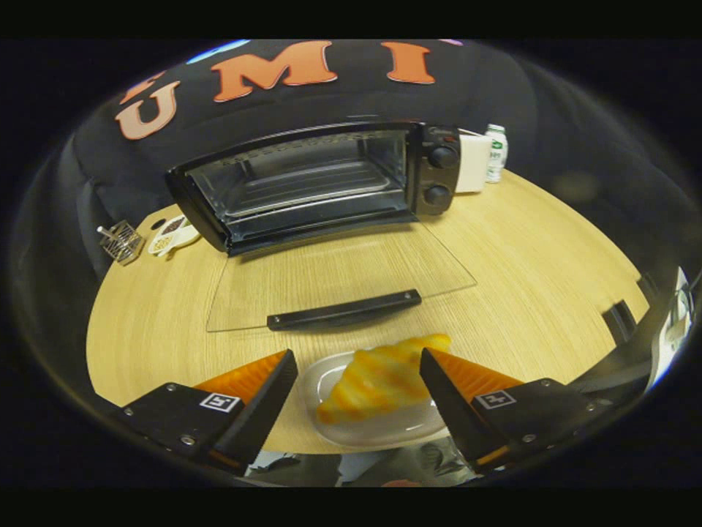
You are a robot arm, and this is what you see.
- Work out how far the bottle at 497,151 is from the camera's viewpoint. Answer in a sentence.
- In this image, the depth of the bottle at 497,151 is roughly 411 millimetres.
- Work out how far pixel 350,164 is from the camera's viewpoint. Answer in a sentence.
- In this image, the depth of pixel 350,164 is roughly 466 millimetres.
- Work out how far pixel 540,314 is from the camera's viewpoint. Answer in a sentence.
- In this image, the depth of pixel 540,314 is roughly 228 millimetres.
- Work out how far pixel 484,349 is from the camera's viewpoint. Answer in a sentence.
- In this image, the depth of pixel 484,349 is roughly 212 millimetres.
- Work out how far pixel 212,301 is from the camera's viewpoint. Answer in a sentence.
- In this image, the depth of pixel 212,301 is roughly 303 millimetres.
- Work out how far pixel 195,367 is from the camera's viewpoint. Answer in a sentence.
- In this image, the depth of pixel 195,367 is roughly 226 millimetres.
